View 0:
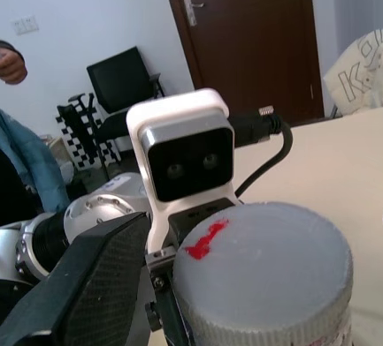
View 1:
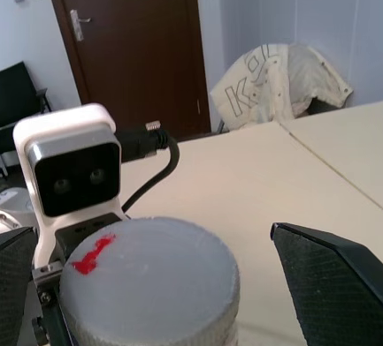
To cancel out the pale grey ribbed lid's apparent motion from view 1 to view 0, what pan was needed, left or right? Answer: right
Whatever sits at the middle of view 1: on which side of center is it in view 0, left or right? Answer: right
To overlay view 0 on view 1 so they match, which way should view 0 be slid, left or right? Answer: left
